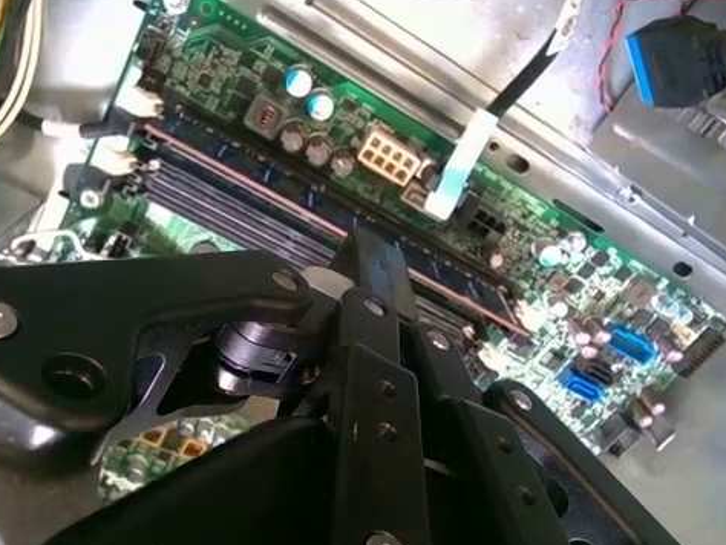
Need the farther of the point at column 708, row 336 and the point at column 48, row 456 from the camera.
the point at column 708, row 336
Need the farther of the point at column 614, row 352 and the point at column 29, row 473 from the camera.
the point at column 614, row 352
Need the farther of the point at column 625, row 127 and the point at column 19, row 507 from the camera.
the point at column 625, row 127
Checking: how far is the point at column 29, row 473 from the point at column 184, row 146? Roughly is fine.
122 mm
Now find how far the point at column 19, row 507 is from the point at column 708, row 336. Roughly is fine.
252 mm
